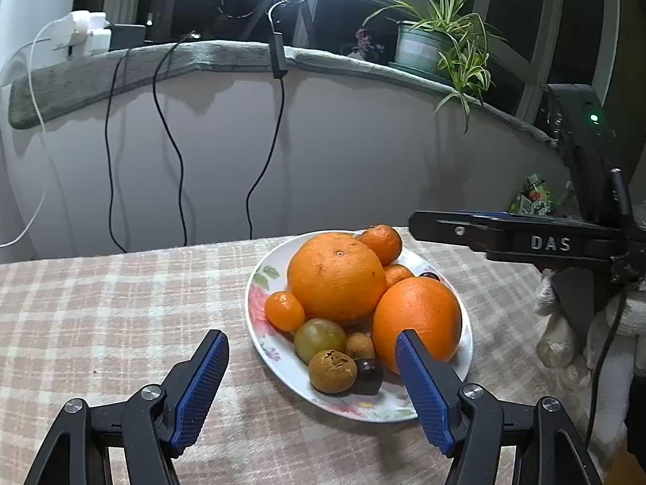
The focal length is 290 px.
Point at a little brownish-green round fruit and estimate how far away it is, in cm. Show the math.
Position in the image: (316, 335)
Endpoints: (295, 346), (344, 330)
Span in pixels = √((344 - 295)² + (346 - 330)²) = 52 px
Real span ≈ 3.3 cm
Depth = focal length · real span / span in pixels = 290 · 3.3 / 52 = 18.4 cm
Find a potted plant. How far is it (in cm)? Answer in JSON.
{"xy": [439, 26], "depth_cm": 37.1}
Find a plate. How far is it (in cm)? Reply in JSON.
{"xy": [392, 405], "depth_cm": 15.6}
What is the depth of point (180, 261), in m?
0.25
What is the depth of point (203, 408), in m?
0.08
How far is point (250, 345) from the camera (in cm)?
20.3
